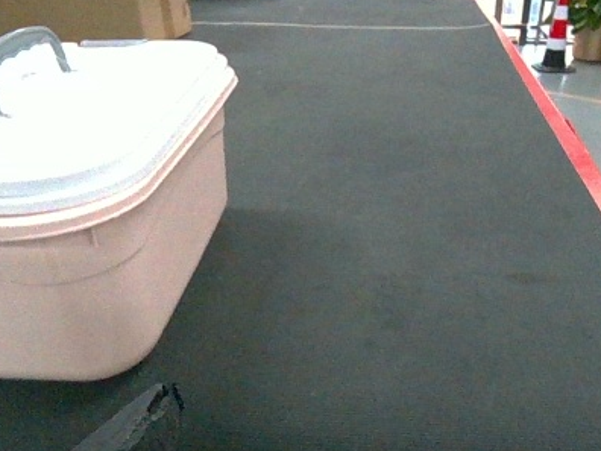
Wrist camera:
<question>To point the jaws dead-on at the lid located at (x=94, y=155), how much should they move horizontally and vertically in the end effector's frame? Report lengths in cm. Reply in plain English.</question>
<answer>The in-plane displacement from the gripper axis to the lid located at (x=94, y=155) amounts to 16.5 cm to the left and 4.9 cm down.</answer>
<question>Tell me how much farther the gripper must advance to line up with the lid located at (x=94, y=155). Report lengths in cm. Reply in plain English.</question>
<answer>Only counting the approach direction, the lid located at (x=94, y=155) is forward of the fingertip plane by 25.1 cm.</answer>
